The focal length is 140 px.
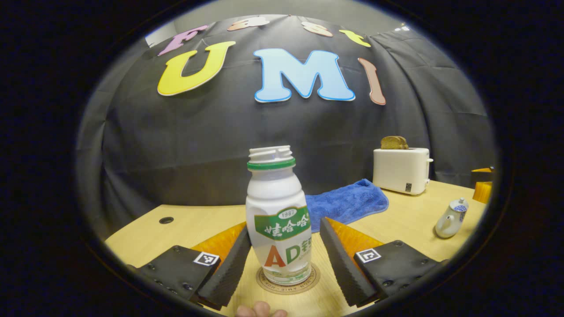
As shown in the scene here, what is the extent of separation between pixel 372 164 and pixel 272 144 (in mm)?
407

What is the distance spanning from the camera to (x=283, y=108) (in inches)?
16.35

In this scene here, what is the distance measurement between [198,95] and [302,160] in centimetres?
44.5

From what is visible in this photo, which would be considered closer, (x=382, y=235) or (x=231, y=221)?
(x=382, y=235)

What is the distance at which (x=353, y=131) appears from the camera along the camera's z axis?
1.511 ft

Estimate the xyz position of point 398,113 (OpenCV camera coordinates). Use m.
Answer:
(0.573, -0.266, 0.498)

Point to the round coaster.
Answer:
[288,288]

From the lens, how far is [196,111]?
37.9 cm

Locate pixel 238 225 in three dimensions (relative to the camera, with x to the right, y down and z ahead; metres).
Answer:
(-0.048, 0.077, 0.126)

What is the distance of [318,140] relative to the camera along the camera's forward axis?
441 millimetres

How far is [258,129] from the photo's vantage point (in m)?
0.411

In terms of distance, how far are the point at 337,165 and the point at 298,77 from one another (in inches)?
14.84

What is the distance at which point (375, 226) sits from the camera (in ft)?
0.785

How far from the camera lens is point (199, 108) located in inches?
14.96

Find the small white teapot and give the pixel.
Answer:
[451,218]

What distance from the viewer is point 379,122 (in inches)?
18.89

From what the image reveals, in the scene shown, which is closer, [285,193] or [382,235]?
[285,193]

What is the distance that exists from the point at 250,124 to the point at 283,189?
353 millimetres

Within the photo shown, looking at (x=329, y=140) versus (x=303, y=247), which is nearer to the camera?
(x=303, y=247)

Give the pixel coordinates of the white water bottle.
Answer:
(278, 220)
